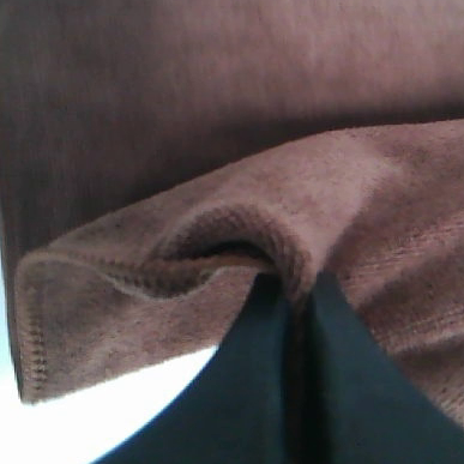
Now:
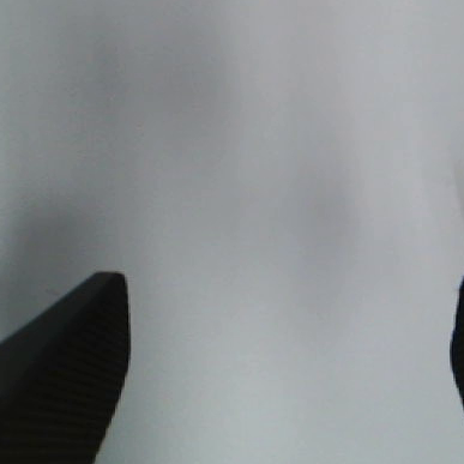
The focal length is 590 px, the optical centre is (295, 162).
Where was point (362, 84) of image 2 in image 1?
out of view
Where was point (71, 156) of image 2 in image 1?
out of view
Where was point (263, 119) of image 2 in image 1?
out of view
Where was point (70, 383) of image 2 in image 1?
on the gripper
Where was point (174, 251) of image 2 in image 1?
out of view
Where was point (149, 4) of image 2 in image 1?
out of view
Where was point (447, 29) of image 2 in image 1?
out of view
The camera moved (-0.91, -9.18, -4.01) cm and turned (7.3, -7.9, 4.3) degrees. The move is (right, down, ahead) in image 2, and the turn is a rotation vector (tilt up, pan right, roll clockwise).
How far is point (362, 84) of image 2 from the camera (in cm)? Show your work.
Same point in image 1: out of view, so can't triangulate
Depth ≈ 24.8 cm
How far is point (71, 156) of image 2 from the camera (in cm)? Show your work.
Same point in image 1: out of view, so can't triangulate
Depth ≈ 20.9 cm
